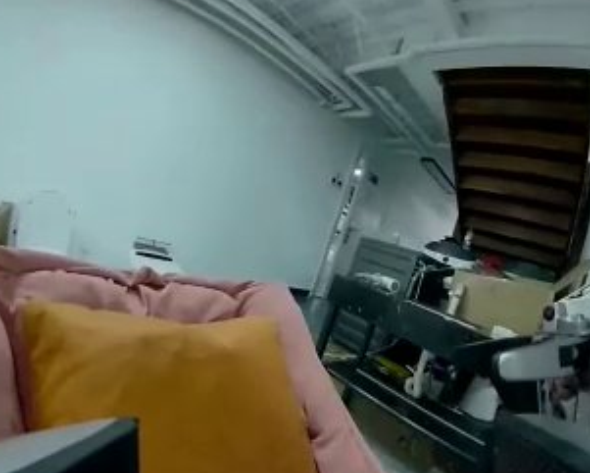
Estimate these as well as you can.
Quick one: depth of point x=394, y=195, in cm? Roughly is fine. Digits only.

429

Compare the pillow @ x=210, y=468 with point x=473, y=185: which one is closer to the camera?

pillow @ x=210, y=468

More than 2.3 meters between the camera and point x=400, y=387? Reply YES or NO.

NO

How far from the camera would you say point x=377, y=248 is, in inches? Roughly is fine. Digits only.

80

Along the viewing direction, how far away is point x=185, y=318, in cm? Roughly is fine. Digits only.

45

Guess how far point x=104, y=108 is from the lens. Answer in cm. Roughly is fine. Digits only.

195

